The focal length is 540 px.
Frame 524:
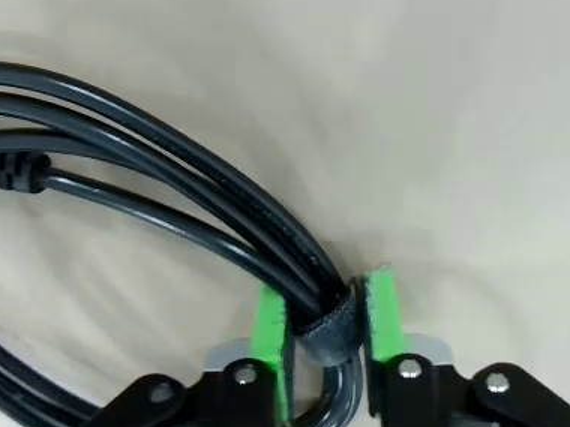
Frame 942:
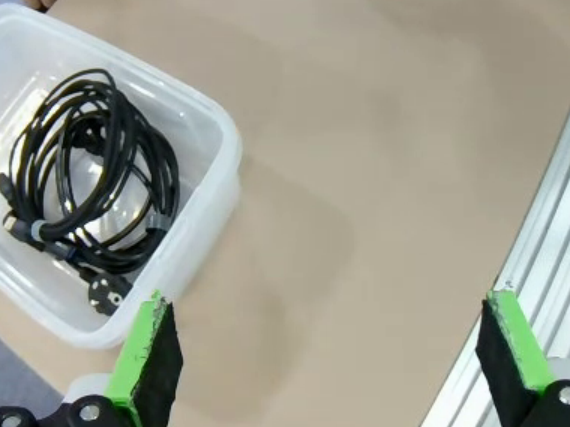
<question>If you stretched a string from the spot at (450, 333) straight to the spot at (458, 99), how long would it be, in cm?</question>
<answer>22 cm.</answer>
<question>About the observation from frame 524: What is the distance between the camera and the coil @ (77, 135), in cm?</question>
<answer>13 cm.</answer>
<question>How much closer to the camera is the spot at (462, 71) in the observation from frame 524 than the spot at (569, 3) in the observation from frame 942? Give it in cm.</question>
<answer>38 cm.</answer>
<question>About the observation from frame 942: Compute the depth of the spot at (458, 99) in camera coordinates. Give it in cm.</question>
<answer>50 cm.</answer>
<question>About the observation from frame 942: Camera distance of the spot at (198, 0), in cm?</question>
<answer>58 cm.</answer>
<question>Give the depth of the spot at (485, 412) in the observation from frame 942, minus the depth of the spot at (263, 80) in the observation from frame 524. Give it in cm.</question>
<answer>40 cm.</answer>
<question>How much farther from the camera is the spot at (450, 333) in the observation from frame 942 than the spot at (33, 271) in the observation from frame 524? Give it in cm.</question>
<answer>27 cm.</answer>
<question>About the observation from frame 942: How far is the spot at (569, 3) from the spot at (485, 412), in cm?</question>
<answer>46 cm.</answer>
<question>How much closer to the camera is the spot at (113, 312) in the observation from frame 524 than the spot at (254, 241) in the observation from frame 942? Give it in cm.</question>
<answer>31 cm.</answer>
